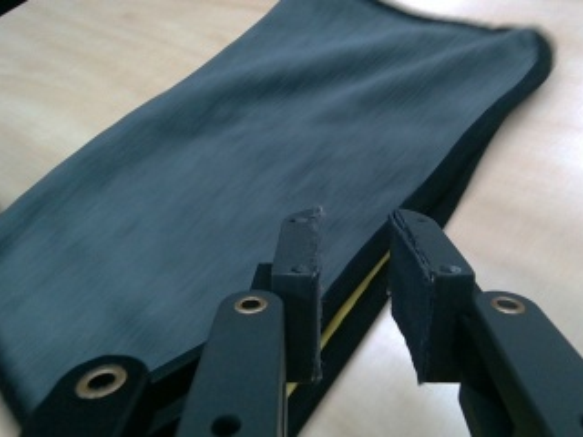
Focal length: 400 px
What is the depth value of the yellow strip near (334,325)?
Approx. 0.153 m
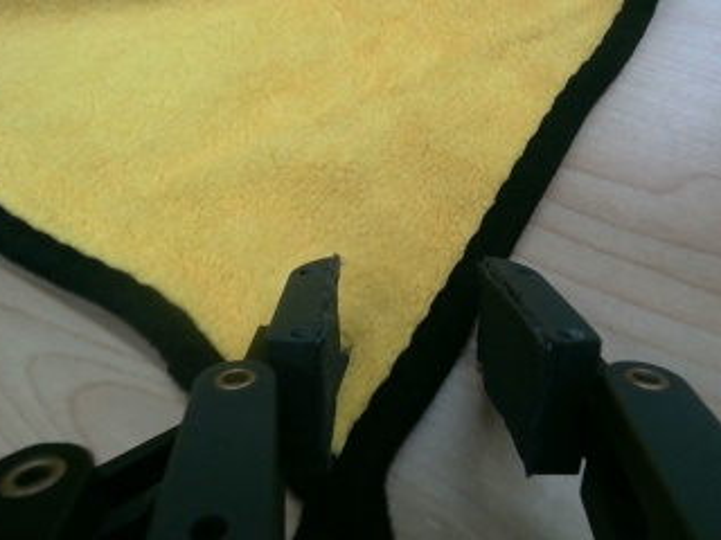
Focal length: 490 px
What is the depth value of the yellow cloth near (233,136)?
Approx. 0.141 m
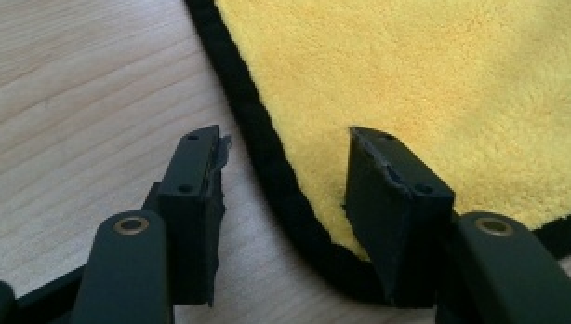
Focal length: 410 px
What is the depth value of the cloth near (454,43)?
Approx. 0.148 m
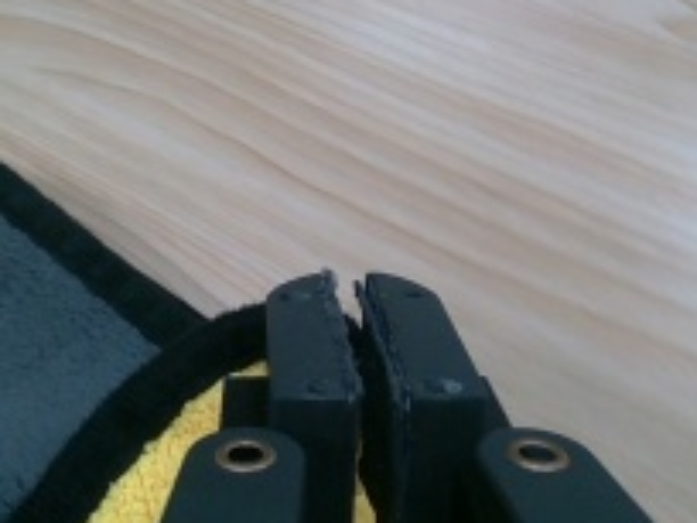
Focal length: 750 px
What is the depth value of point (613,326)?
Approx. 0.171 m
